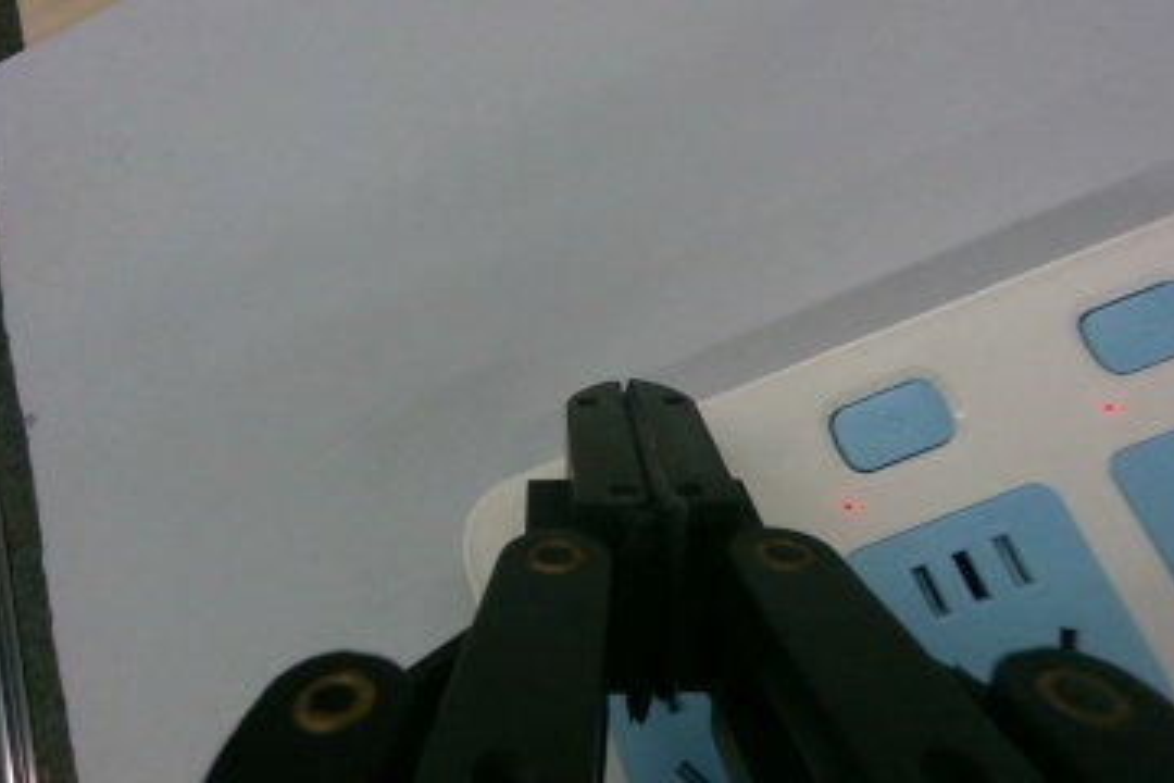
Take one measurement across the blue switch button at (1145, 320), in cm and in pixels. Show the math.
Real span: about 1.1 cm
Endpoints: (1136, 296), (1160, 360)
Span in the image = sqrt((1160 - 1136)^2 + (360 - 296)^2) = 68 px
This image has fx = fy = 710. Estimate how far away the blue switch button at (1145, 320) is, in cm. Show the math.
Depth = focal length * real span / span in the image = 710 * 1.1 / 68 = 11.5 cm
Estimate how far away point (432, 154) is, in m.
0.18
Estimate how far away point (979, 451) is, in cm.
11.0
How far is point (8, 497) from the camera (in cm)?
101.1
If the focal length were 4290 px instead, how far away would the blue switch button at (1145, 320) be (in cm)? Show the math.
Depth = focal length * real span / span in the image = 4290 * 1.1 / 68 = 69.4 cm
